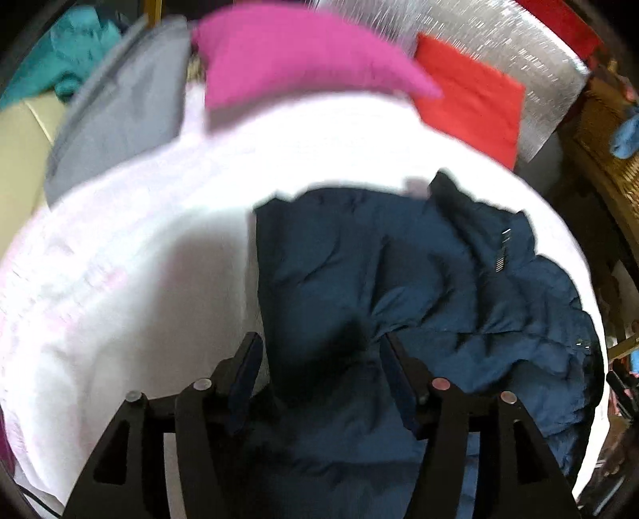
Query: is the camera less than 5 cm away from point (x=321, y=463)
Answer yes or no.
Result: no
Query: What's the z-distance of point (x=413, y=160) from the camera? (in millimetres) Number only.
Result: 332
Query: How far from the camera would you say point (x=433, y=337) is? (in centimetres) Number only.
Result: 14.4
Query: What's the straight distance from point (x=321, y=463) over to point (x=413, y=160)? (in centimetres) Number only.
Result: 38.7
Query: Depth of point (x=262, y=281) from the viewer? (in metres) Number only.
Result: 0.148
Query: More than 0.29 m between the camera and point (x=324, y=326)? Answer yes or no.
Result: no
